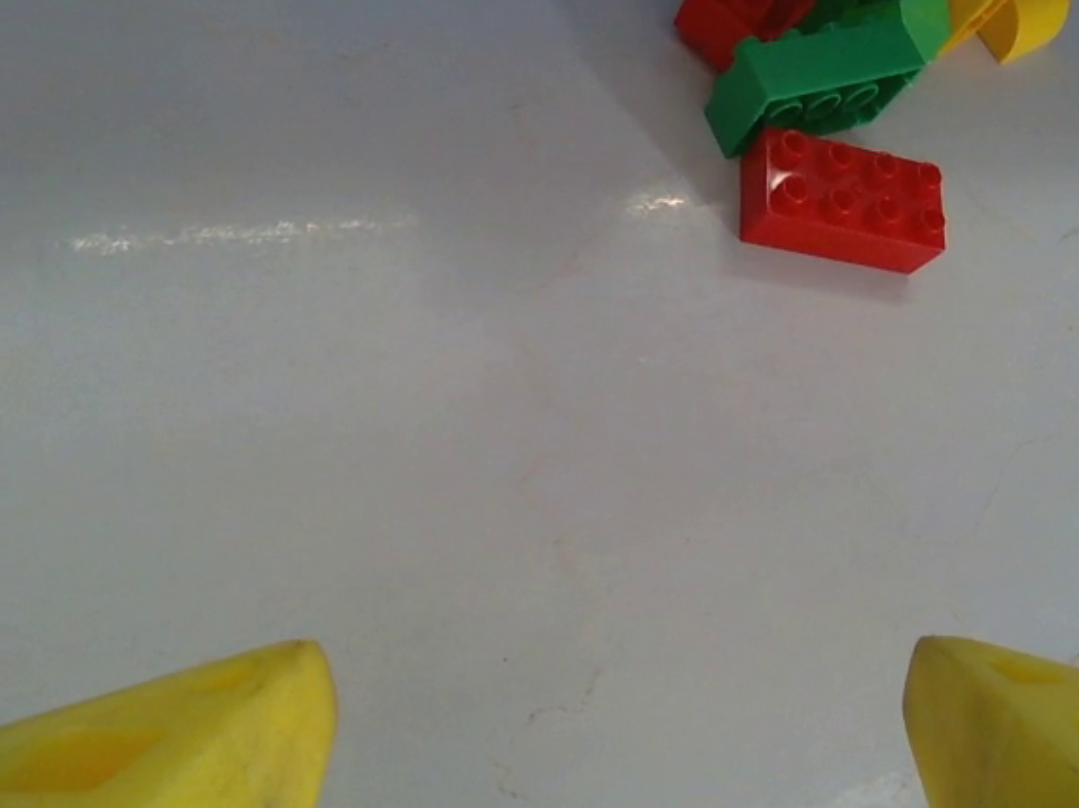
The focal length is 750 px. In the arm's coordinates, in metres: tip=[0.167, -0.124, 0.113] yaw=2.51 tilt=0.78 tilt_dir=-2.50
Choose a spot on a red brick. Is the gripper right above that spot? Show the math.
Red brick: at (843, 199)
Going straight down, the gripper lands at: (505, 650)
Error right in the picture: about 0.097 m
Error up in the picture: about 0.130 m
Picture right, in the arm's axes = (cos(yaw), sin(yaw)) = (cos(2.51), sin(2.51)) = (-0.807, 0.590)
Picture up, in the arm's axes = (-sin(yaw), cos(yaw)) = (-0.590, -0.807)
Move = error right * picture right + error up * picture up = 0.097 * (-0.807, 0.590) + 0.130 * (-0.590, -0.807) = (-0.155, -0.048) m
New position = tip + move = (0.167, -0.124) + (-0.155, -0.048) = (0.012, -0.172) m
Length of the move = sqrt((-0.155)^2 + (-0.048)^2) = 0.162 m
Lined up (within 0.02 m)? 0.162 >= 0.02, so no
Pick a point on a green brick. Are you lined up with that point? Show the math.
Green brick: at (814, 76)
Going straight down, the gripper lands at: (505, 650)
Error right in the picture: about 0.084 m
Error up in the picture: about 0.164 m
Picture right, in the arm's axes = (cos(yaw), sin(yaw)) = (cos(2.51), sin(2.51)) = (-0.807, 0.590)
Picture up, in the arm's axes = (-sin(yaw), cos(yaw)) = (-0.590, -0.807)
Move = error right * picture right + error up * picture up = 0.084 * (-0.807, 0.590) + 0.164 * (-0.590, -0.807) = (-0.165, -0.083) m
New position = tip + move = (0.167, -0.124) + (-0.165, -0.083) = (0.002, -0.207) m
Length of the move = sqrt((-0.165)^2 + (-0.083)^2) = 0.185 m
Lined up (within 0.02 m)? 0.185 >= 0.02, so no
